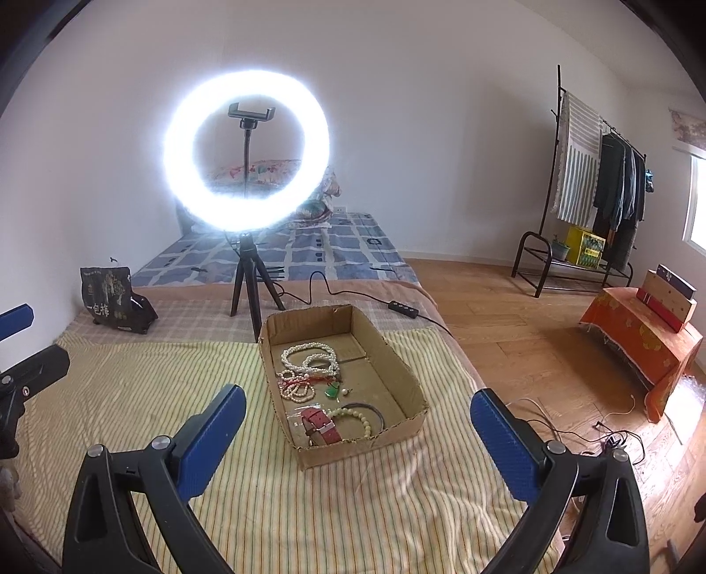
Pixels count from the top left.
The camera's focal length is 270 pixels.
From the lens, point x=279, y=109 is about 31.9 centimeters away.
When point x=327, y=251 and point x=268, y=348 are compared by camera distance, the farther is point x=327, y=251.
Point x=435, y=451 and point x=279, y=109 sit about 53.6 centimeters from each other.
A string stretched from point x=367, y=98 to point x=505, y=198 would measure 122.3 centimeters.
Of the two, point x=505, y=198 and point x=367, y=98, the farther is point x=505, y=198.
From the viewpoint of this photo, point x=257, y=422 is 32.9 centimeters away.
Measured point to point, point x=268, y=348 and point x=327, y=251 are 61.4 centimeters apart.
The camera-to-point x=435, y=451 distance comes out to 30.8 centimeters.
